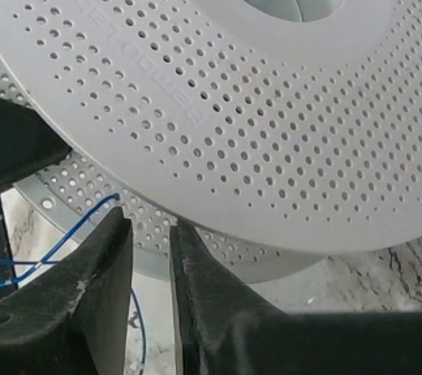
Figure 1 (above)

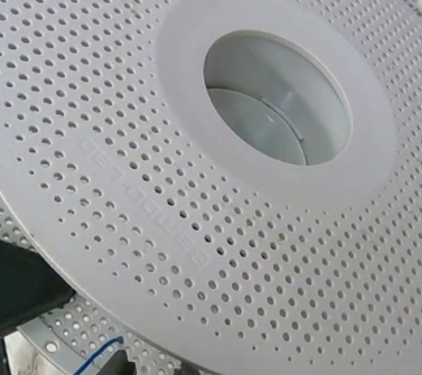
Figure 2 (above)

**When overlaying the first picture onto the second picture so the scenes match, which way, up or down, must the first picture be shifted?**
down

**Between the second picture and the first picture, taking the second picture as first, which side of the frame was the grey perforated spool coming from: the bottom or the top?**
the bottom

